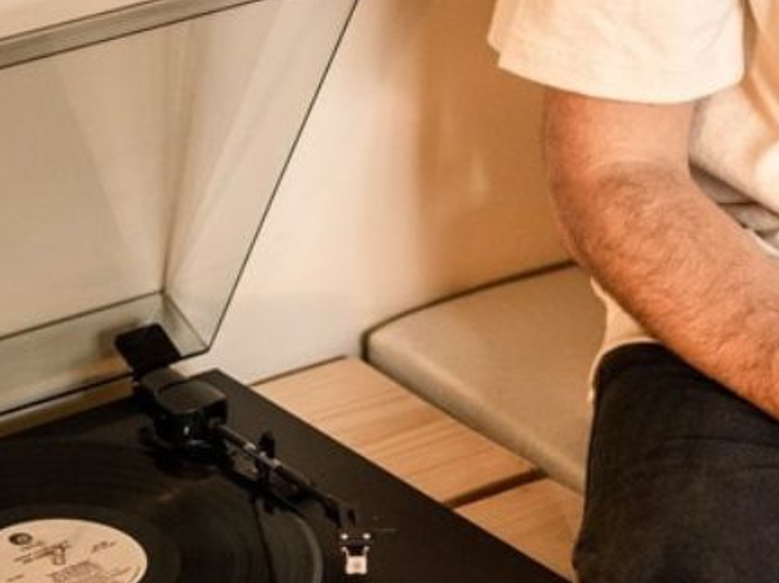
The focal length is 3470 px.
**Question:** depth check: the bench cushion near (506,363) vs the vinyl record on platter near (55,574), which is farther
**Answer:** The bench cushion

